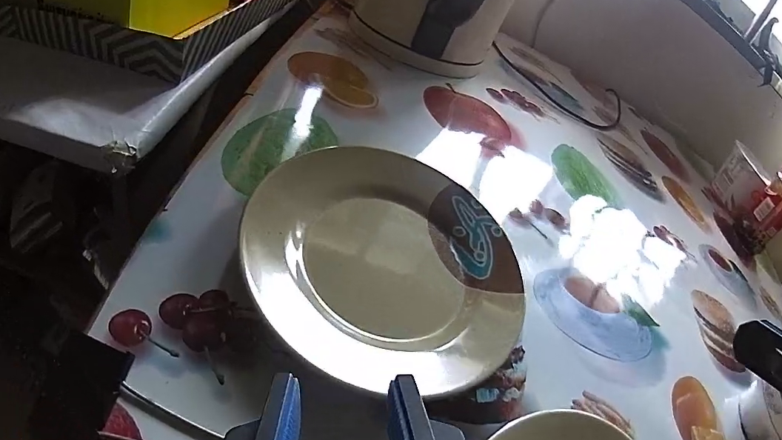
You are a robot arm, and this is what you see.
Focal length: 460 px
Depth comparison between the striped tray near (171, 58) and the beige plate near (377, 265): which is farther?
The striped tray is the farther one.
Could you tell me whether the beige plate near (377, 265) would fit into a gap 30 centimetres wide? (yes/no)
Yes.
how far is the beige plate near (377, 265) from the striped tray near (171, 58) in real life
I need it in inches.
My estimate is 7.8 inches.
